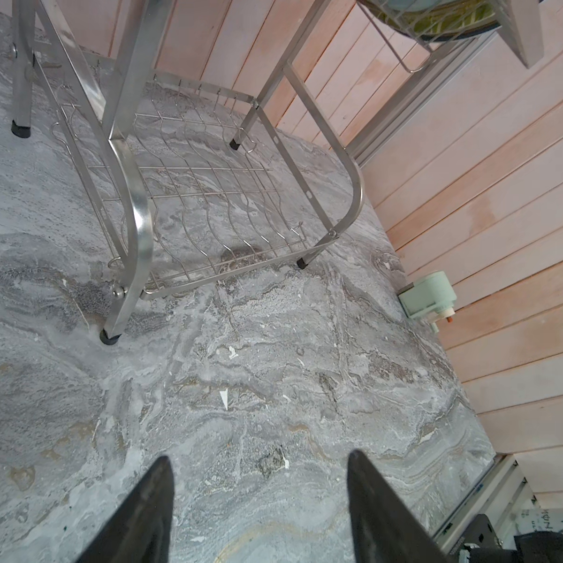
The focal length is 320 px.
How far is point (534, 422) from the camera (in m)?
0.615
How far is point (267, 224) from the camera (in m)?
0.504
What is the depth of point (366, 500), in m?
0.076
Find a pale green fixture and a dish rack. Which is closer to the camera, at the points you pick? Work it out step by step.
Pale green fixture: pixel (427, 298), depth: about 60.2 cm
Dish rack: pixel (195, 214), depth: about 42.5 cm
Compare the depths: 42.5 < 60.2
Closer: dish rack
